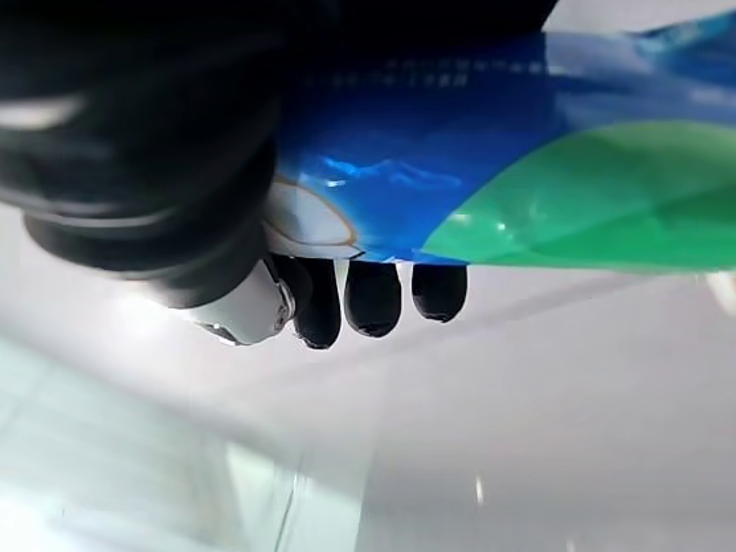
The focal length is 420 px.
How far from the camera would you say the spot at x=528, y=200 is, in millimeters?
Roughly 73 millimetres.

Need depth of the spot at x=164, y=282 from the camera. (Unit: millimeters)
Roughly 70 millimetres.

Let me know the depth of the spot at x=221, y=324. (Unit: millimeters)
Close to 96 millimetres.

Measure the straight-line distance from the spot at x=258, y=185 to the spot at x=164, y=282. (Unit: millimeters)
Roughly 23 millimetres in a straight line.

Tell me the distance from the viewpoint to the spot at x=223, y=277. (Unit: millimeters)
I'd say 78 millimetres.

